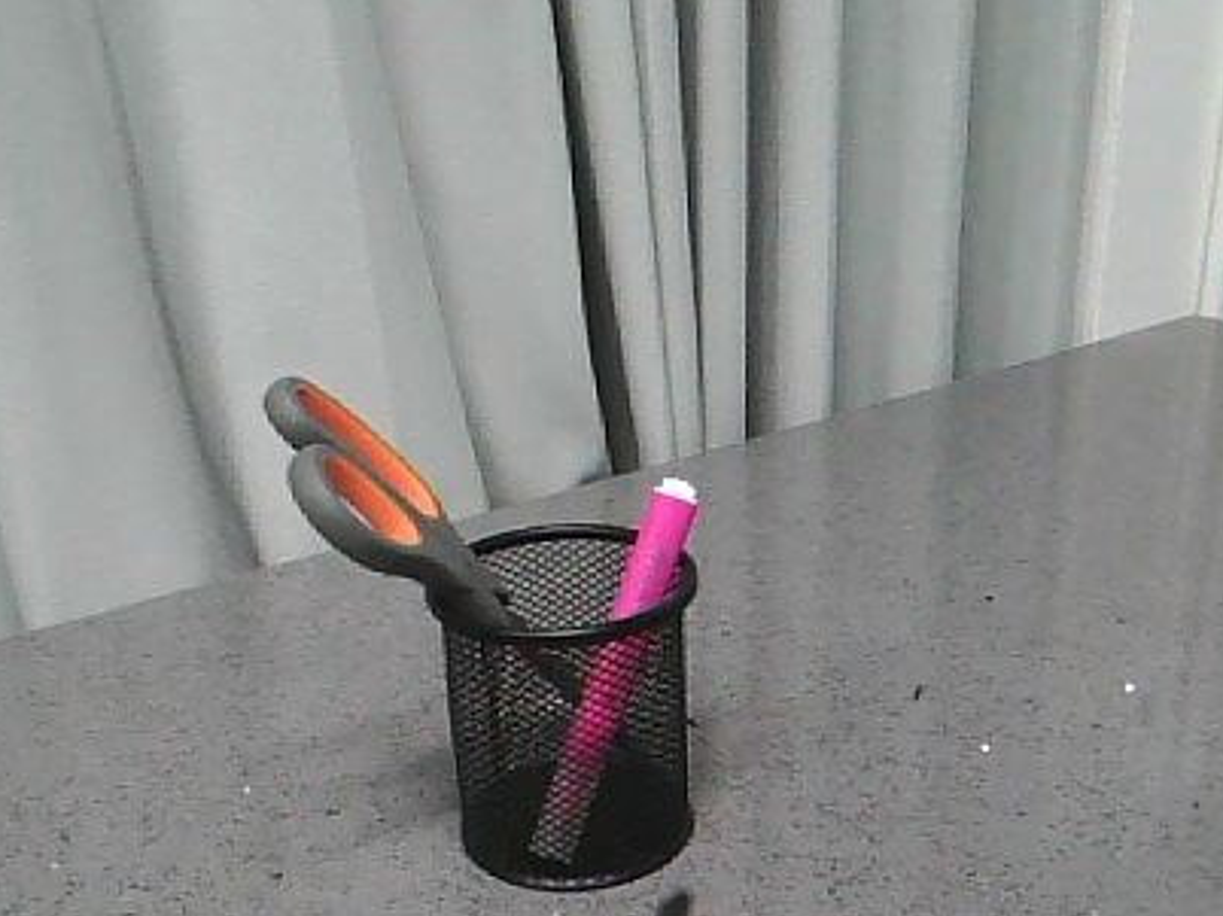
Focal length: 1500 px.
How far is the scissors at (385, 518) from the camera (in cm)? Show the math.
Actual size ≈ 9.9 cm
Edges: (266, 399), (496, 629)
Size in pixels = sqrt((496 - 266)^2 + (629 - 399)^2) = 325 px
Distance = focal length * actual size / size in pixels = 1500 * 9.9 / 325 = 45.7 cm
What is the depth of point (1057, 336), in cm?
107.1
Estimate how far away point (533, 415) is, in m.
0.864
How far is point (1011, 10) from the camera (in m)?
0.954
